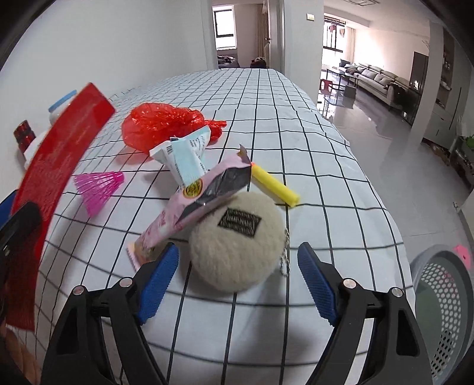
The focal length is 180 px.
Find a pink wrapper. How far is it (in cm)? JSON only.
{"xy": [191, 202], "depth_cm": 10.4}
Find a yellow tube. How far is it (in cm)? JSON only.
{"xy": [270, 182], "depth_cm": 17.8}
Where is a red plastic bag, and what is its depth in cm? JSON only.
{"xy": [150, 125], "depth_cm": 20.6}
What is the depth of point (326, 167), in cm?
20.3
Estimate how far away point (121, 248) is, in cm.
14.7
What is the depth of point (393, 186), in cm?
116.5
